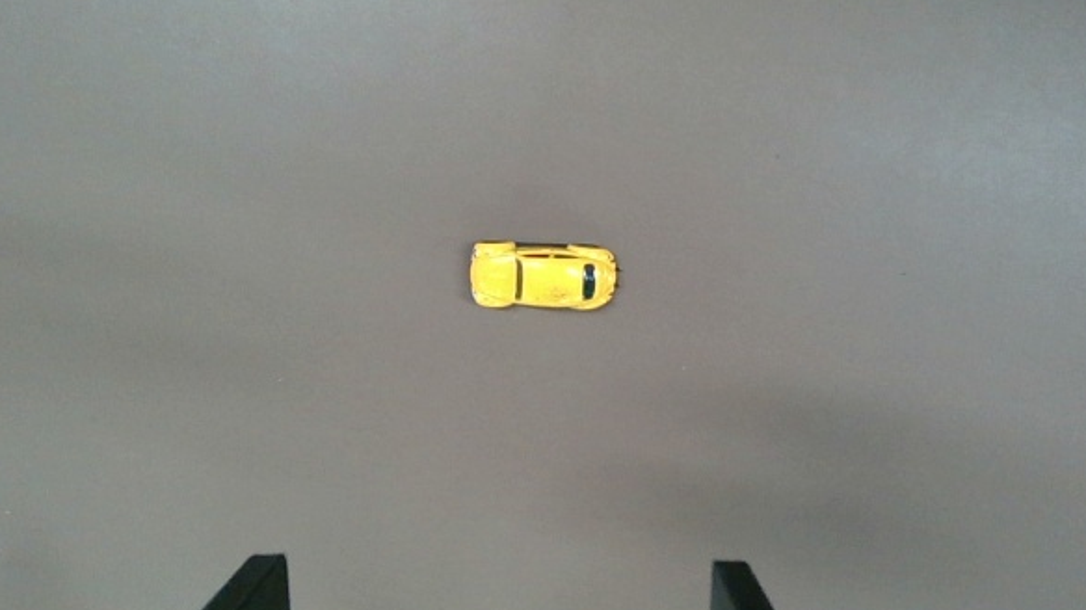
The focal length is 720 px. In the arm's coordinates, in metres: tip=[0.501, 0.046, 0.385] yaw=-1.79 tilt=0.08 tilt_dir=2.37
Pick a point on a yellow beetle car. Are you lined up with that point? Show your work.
Yellow beetle car: at (575, 278)
Spot straight below the gripper: (554, 304)
Gap right in the picture ~ 0.014 m
Gap up in the picture ~ 0.019 m
Picture right, in the arm's axes = (cos(yaw), sin(yaw)) = (cos(-1.79), sin(-1.79)) = (-0.217, -0.976)
Picture up, in the arm's axes = (-sin(yaw), cos(yaw)) = (0.976, -0.217)
Move = gap right * picture right + gap up * picture up = 0.014 * (-0.217, -0.976) + 0.019 * (0.976, -0.217) = (0.016, -0.018) m
Target = tip + move = (0.501, 0.046) + (0.016, -0.018) = (0.517, 0.028) m
Length of the move = sqrt(0.016**2 + (-0.018)**2) = 0.024 m
Lined up (within 0.02 m)? 0.024 >= 0.02, so no
